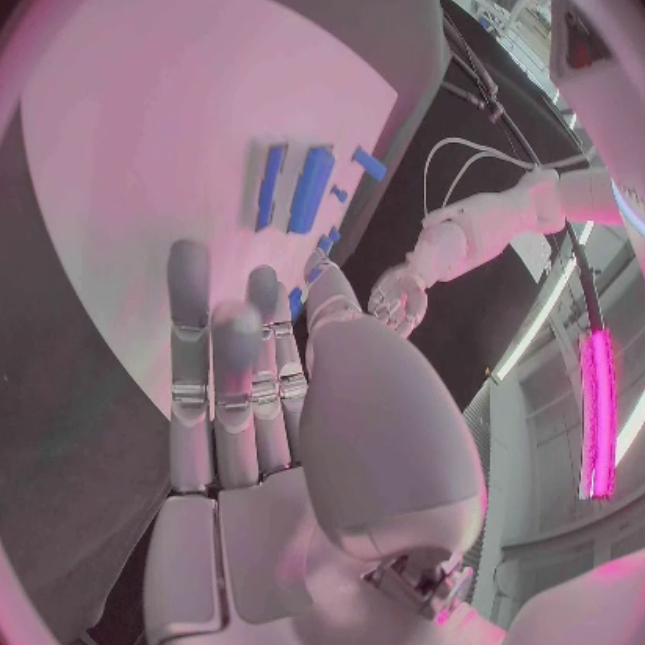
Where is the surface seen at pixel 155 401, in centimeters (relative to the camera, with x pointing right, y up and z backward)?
(-14.3, -5.2, -14.2)

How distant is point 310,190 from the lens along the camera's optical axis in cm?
15.1

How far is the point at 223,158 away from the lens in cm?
9.6

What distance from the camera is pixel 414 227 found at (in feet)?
2.359

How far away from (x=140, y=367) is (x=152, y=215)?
86mm

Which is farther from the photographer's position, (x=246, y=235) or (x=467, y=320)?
(x=467, y=320)

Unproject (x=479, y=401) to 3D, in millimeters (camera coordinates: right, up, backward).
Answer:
(1538, -600, -1650)

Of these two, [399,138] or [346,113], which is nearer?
[346,113]

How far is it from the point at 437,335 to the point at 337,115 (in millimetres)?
1076

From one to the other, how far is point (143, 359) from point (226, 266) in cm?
8.3

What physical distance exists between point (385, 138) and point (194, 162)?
0.378 meters

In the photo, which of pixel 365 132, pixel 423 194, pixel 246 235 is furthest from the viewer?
pixel 423 194

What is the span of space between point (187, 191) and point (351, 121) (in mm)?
184

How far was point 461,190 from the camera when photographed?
59.6 cm

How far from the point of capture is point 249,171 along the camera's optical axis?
0.119 metres

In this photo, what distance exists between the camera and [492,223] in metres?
0.324

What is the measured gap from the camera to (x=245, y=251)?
0.169 m

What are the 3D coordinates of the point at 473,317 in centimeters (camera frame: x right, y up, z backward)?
(79.5, 3.4, -94.1)

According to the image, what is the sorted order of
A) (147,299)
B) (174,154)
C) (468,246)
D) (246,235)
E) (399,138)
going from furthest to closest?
(399,138)
(468,246)
(246,235)
(147,299)
(174,154)

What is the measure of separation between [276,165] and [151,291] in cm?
9.8

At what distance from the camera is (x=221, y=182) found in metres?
0.105

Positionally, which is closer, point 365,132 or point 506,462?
point 365,132

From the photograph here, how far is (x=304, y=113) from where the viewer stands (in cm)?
12.6
